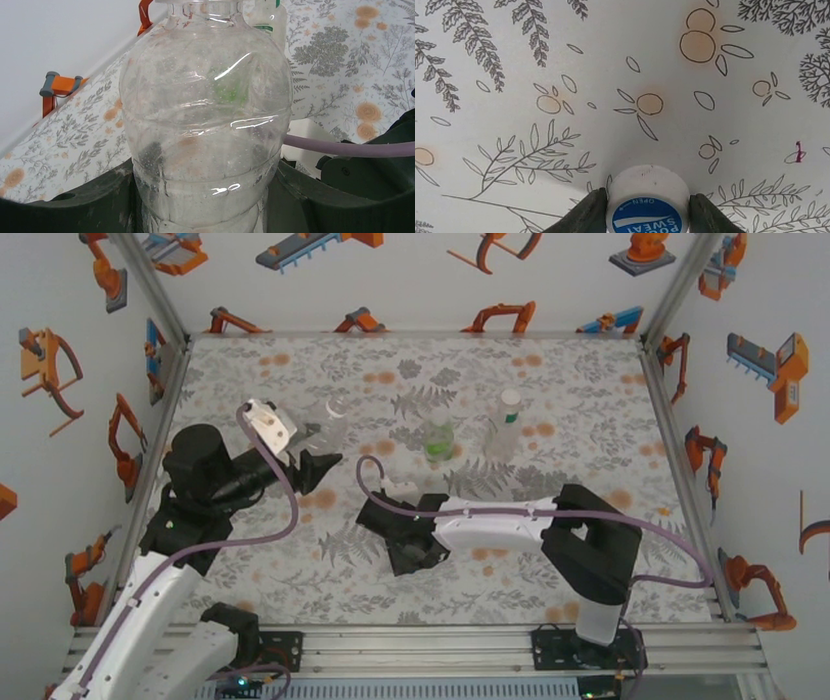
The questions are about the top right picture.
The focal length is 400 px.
### What's the distance from my viewpoint to the blue label at (646,208)? Round it.
Approx. 14 cm

